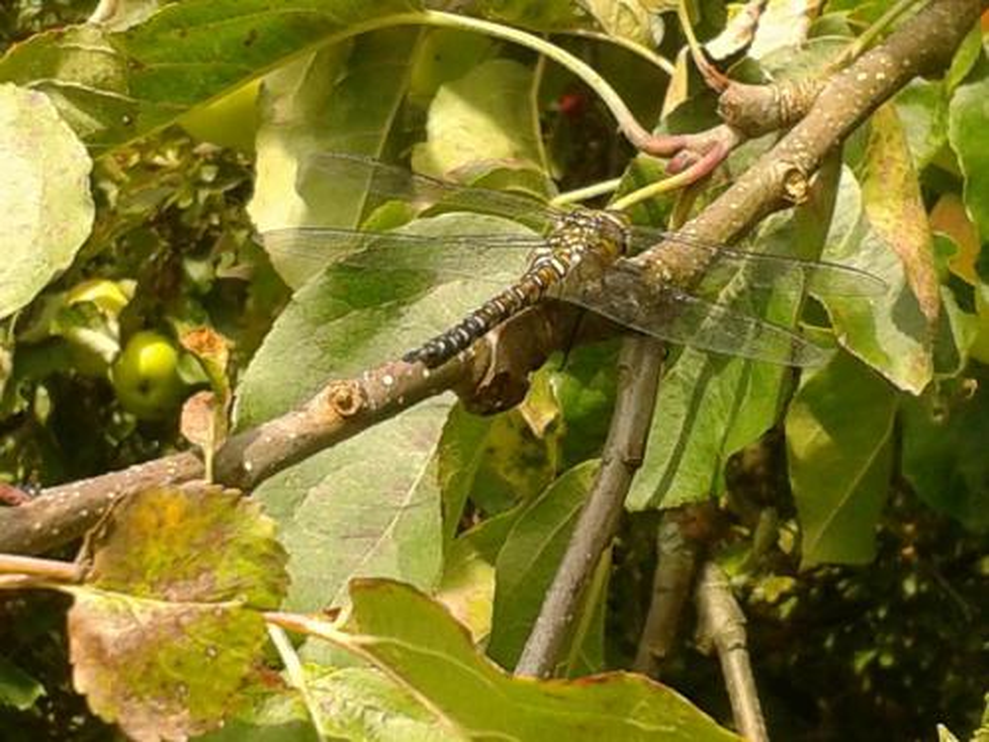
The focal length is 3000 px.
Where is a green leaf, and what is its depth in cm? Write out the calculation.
Location: (722, 382)
Endpoints: (659, 505), (825, 188)
Size in the image = √((825 - 659)² + (505 - 188)²) = 358 px
True size ≈ 5.3 cm
Depth = focal length · true size / size in the image = 3000 · 5.3 / 358 = 44.4 cm
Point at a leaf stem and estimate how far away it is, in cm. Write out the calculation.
Location: (550, 54)
Endpoints: (386, 16), (669, 145)
Size in the image = √((669 - 386)² + (145 - 16)²) = 311 px
True size ≈ 4.6 cm
Depth = focal length · true size / size in the image = 3000 · 4.6 / 311 = 44.4 cm
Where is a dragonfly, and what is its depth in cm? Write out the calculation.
Location: (570, 266)
Endpoints: (262, 236), (879, 289)
Size in the image = √((879 - 262)² + (289 - 236)²) = 619 px
True size ≈ 9.1 cm
Depth = focal length · true size / size in the image = 3000 · 9.1 / 619 = 44.1 cm
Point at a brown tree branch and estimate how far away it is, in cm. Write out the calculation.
Location: (600, 503)
Endpoints: (537, 673), (655, 341)
Size in the image = √((655 - 537)² + (673 - 341)²) = 352 px
True size ≈ 4.4 cm
Depth = focal length · true size / size in the image = 3000 · 4.4 / 352 = 37.5 cm
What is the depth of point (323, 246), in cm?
47.2
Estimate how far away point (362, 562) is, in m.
0.42
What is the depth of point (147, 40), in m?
0.45
